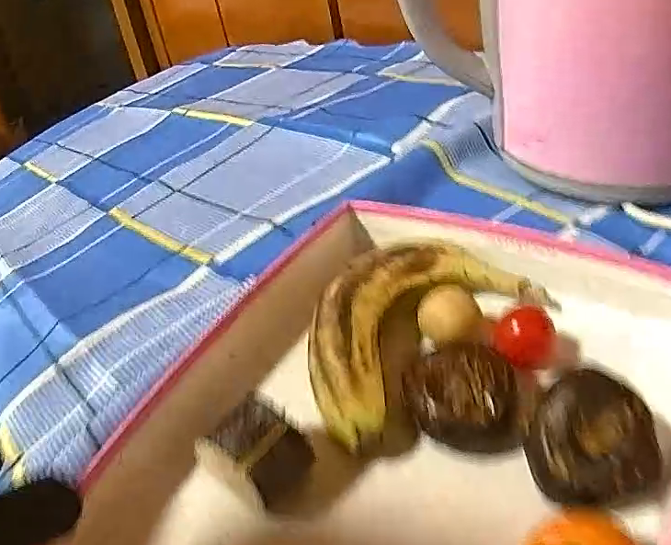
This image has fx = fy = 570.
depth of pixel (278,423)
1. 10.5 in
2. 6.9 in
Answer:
2
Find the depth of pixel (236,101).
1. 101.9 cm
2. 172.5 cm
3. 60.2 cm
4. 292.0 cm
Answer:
3
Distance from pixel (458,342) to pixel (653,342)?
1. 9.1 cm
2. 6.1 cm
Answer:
1
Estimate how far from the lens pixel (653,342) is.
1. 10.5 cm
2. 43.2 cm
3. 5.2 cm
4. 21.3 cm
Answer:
4
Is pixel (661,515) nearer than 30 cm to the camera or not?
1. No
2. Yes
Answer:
2
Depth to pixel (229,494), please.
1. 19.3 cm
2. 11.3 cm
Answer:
1
